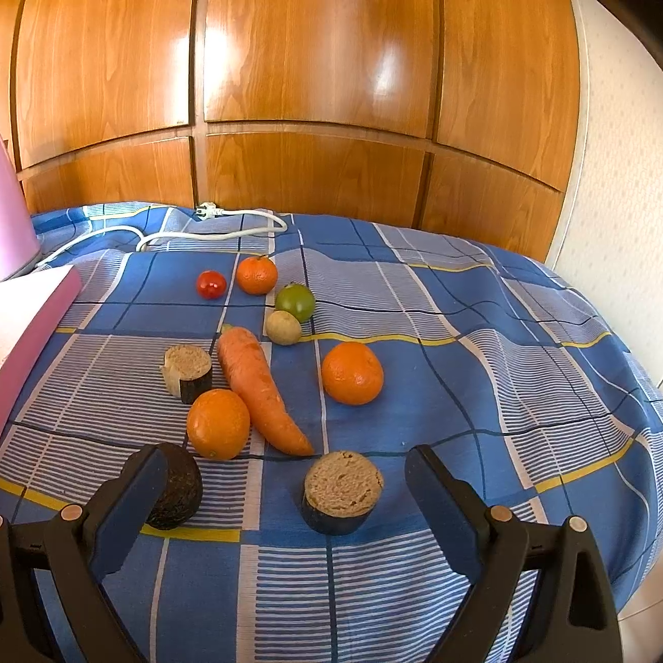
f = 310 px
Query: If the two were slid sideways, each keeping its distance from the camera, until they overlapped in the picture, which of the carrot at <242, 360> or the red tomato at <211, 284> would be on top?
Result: The carrot
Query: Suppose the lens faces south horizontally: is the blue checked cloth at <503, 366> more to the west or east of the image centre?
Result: West
